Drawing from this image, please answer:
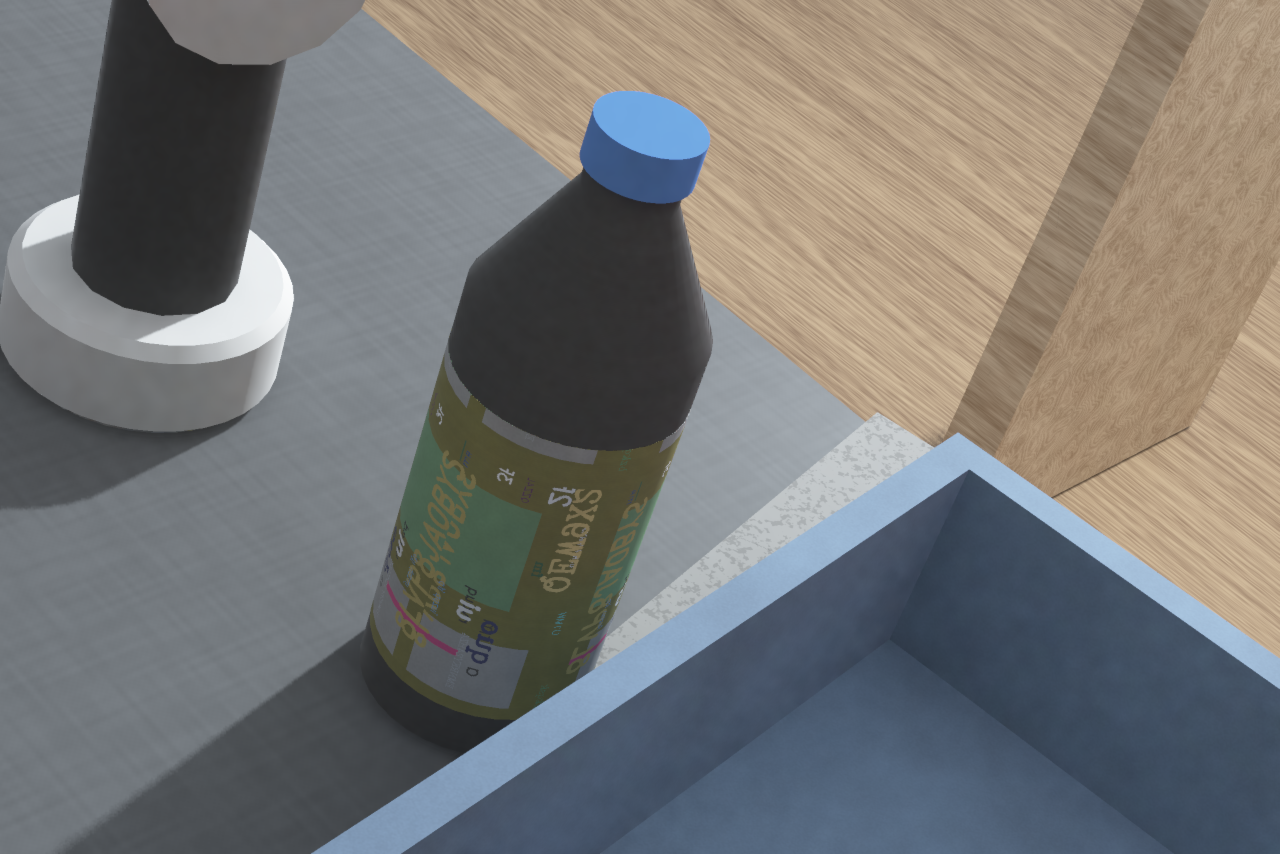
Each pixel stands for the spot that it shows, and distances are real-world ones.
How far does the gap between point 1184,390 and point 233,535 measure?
1643 millimetres

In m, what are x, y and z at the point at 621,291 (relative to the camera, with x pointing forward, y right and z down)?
(0.597, -0.005, -0.034)

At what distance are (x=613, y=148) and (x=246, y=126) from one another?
170 millimetres

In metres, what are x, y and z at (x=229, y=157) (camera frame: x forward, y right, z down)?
(0.713, -0.122, -0.080)

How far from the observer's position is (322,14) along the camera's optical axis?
26.75 inches

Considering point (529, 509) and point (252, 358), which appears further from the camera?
point (252, 358)

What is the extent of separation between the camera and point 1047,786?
732 mm

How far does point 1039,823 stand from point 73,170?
1.324ft

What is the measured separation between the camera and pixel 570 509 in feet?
2.050

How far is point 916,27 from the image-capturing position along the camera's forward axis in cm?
283.9

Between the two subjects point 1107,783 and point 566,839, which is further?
point 1107,783

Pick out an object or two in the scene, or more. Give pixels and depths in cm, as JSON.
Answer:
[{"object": "bottle", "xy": [546, 437], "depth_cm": 61.0}]

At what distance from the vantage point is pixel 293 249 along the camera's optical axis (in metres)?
0.850

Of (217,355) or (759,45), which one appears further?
(759,45)

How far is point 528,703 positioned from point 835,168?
1.901 m

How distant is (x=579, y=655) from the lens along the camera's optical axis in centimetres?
66.9

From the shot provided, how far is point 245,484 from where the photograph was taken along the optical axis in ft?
2.447

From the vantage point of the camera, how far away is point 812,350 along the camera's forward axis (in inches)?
88.45
